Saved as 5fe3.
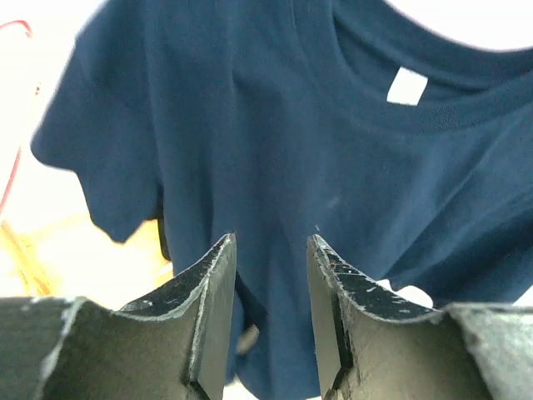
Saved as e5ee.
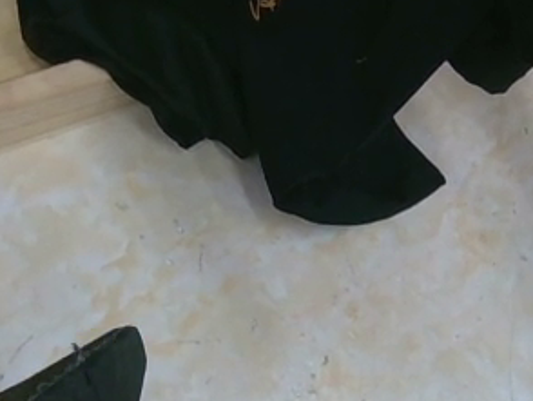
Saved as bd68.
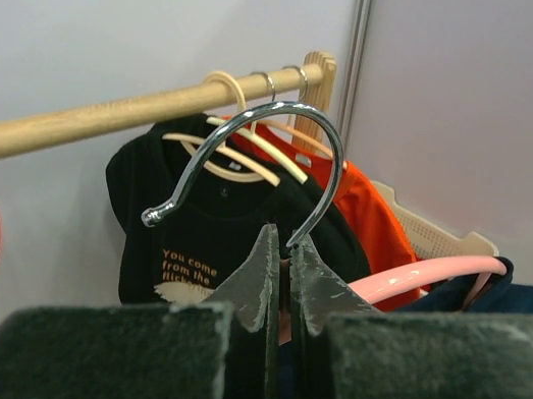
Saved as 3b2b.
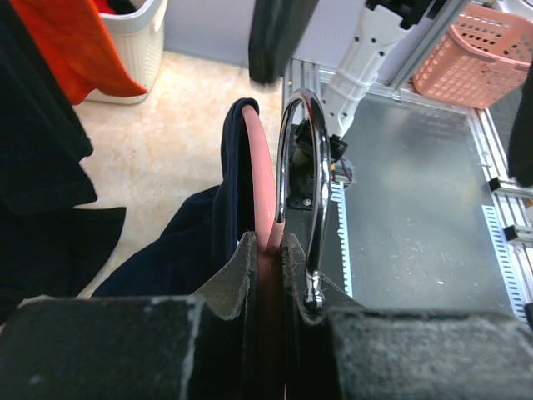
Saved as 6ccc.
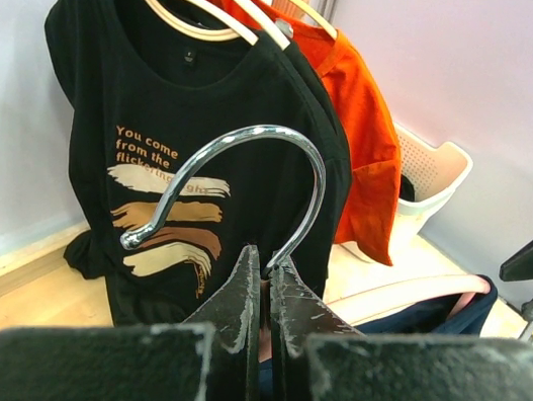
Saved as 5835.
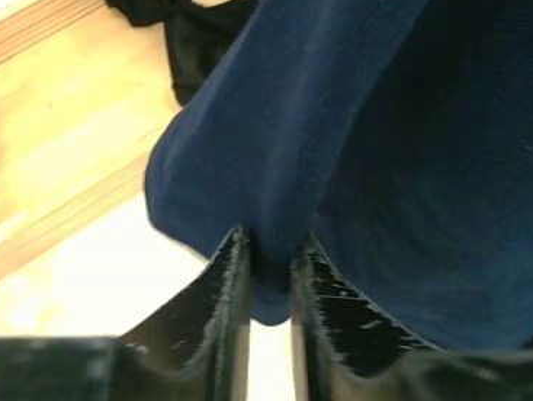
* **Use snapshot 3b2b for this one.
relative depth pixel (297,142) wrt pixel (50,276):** 0.14 metres.
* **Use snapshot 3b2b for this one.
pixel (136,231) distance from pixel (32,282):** 0.16 metres.
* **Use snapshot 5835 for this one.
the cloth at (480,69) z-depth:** 0.14 metres.
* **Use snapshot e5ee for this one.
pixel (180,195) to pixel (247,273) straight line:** 0.07 metres.
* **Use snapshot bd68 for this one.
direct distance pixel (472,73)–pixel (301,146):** 0.44 metres.
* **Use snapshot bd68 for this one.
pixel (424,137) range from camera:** 0.88 metres.
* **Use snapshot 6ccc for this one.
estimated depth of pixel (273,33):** 0.40 metres.
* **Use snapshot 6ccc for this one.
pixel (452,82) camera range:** 0.79 metres.
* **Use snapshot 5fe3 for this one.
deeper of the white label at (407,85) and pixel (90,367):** The white label at (407,85).
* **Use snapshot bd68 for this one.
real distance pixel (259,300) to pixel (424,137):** 0.89 metres.
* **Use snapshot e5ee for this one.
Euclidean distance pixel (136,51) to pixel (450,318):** 0.28 metres.
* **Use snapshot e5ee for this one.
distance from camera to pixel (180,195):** 0.49 metres.
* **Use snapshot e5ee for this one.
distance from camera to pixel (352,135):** 0.43 metres.
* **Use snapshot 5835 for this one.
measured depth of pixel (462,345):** 0.20 metres.
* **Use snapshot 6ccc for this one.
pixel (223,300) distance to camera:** 0.09 metres.
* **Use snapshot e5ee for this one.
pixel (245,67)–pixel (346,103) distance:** 0.07 metres.
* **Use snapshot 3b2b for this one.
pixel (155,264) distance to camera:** 0.46 metres.
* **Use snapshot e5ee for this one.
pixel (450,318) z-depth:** 0.51 metres.
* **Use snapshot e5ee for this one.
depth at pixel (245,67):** 0.46 metres.
